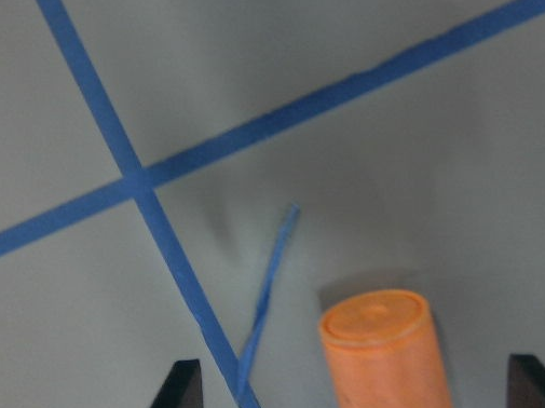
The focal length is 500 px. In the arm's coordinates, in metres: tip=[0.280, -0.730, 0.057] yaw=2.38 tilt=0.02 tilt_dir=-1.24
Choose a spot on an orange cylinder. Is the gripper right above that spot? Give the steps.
Orange cylinder: pixel (390, 370)
Where the gripper would land: (346, 332)
Offset right in the image ≈ 0.016 m
Offset up in the image ≈ -0.012 m
Image right, in the arm's axes = (cos(yaw), sin(yaw)) = (cos(2.38), sin(2.38)) = (-0.724, 0.690)
Image up, in the arm's axes = (-sin(yaw), cos(yaw)) = (-0.690, -0.724)
Move = offset right · image right + offset up · image up = 0.016 · (-0.724, 0.690) + (-0.012) · (-0.690, -0.724) = (-0.003, 0.020) m
New position = tip + move = (0.280, -0.730) + (-0.003, 0.020) = (0.277, -0.710) m
Distance to move = √((-0.003)² + 0.020²) = 0.02022 m
Lined up (within 0.02 m)? 0.02022 ≥ 0.02, so no
